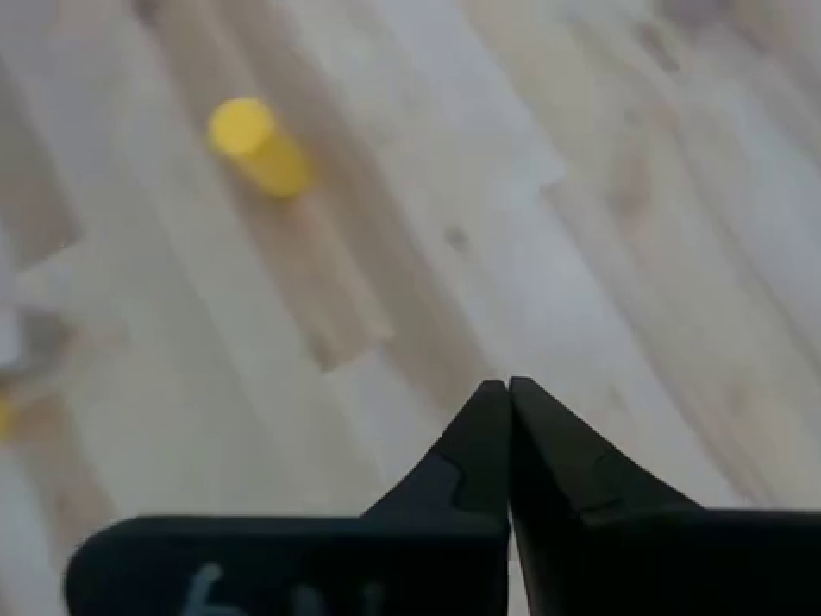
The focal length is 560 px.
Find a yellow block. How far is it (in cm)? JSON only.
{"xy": [247, 138], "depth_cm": 26.6}
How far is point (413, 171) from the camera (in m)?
0.32
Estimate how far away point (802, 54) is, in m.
0.31
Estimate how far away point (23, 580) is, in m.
0.30
